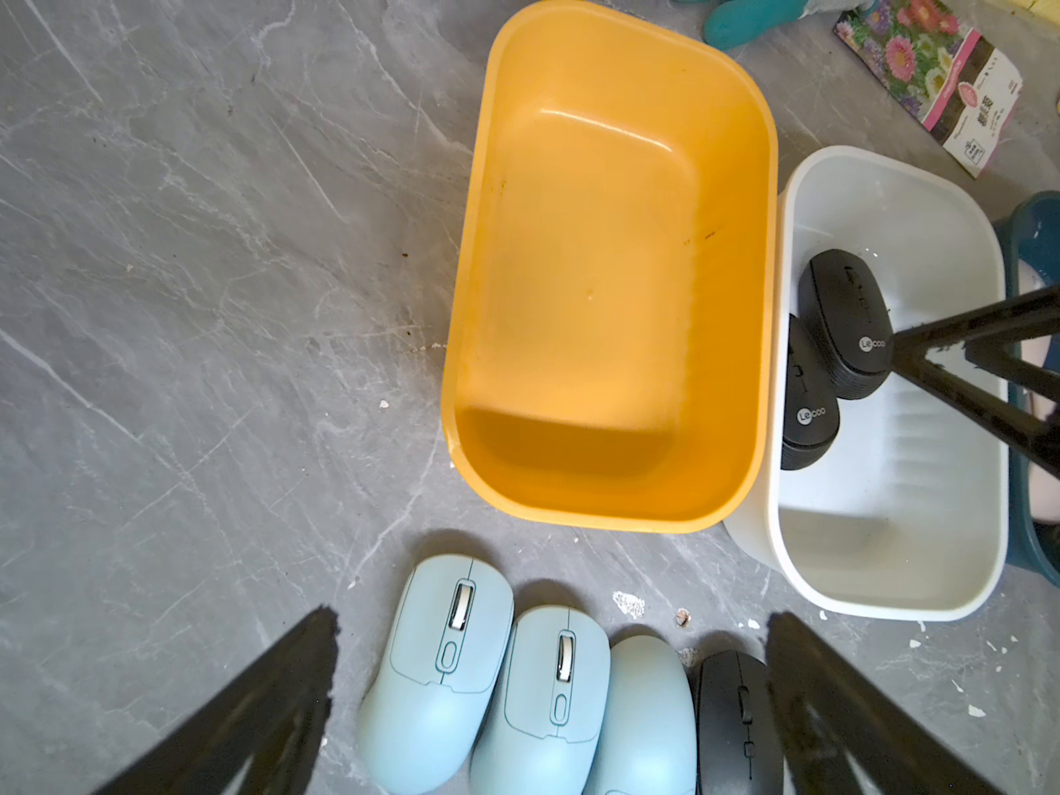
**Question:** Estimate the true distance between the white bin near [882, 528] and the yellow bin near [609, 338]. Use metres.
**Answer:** Approximately 0.226 metres

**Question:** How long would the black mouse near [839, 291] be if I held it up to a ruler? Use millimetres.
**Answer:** Approximately 88 millimetres

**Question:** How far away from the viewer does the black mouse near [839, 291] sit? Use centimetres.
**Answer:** Approximately 28.3 centimetres

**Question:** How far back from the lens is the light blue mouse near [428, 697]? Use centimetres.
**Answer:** Approximately 20.3 centimetres

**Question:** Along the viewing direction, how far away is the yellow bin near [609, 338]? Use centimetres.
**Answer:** Approximately 27.9 centimetres

